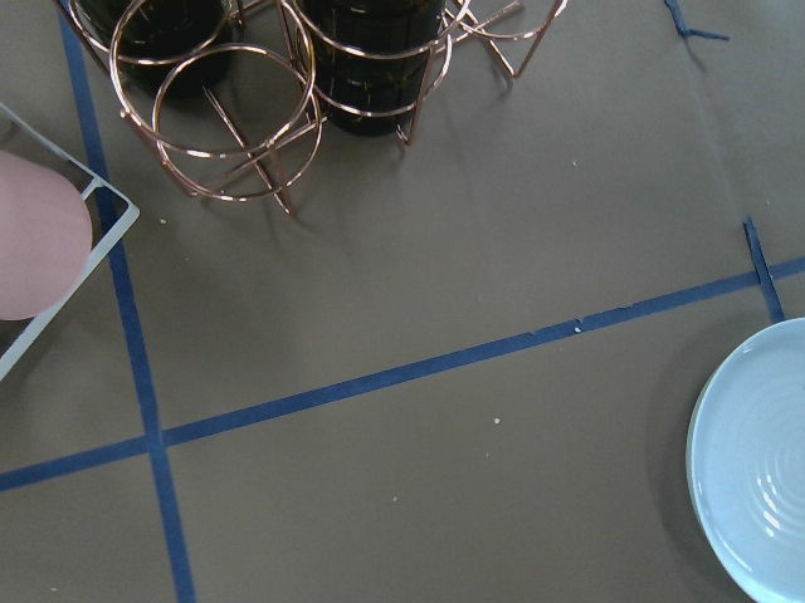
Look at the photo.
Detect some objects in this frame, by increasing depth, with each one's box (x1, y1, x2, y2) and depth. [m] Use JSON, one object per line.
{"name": "pink cup", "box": [0, 151, 92, 320], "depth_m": 0.259}
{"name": "black cup", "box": [301, 0, 444, 136], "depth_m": 0.262}
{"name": "white plate", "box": [687, 319, 805, 603], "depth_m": 0.372}
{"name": "copper wire rack", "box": [54, 0, 567, 216], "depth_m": 0.375}

